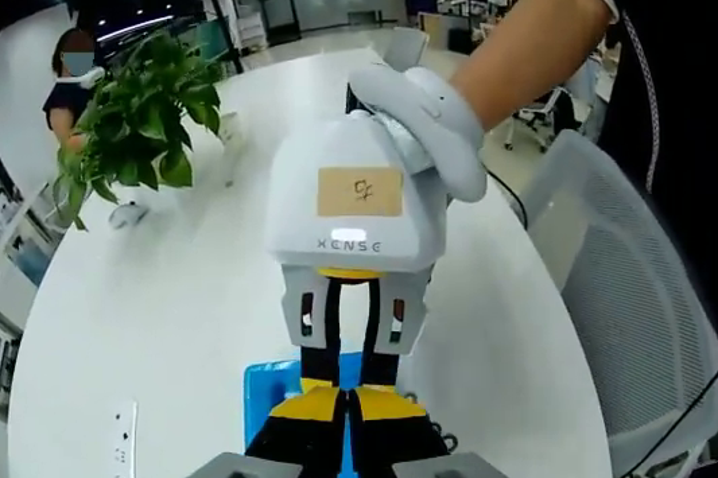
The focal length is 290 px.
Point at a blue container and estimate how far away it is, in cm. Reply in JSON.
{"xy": [272, 383], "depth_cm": 27.1}
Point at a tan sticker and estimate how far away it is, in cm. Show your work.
Location: (349, 190)
Opposite edges: (318, 191), (402, 191)
Size in pixels = 402 - 318 = 84 px
Actual size ~ 2.5 cm
Distance = focal length * actual size / size in pixels = 290 * 2.5 / 84 = 8.6 cm
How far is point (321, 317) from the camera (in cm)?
16.3
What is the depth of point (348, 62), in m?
1.050
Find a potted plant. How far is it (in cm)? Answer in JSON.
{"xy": [131, 124], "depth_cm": 30.0}
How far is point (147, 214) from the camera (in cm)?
52.6
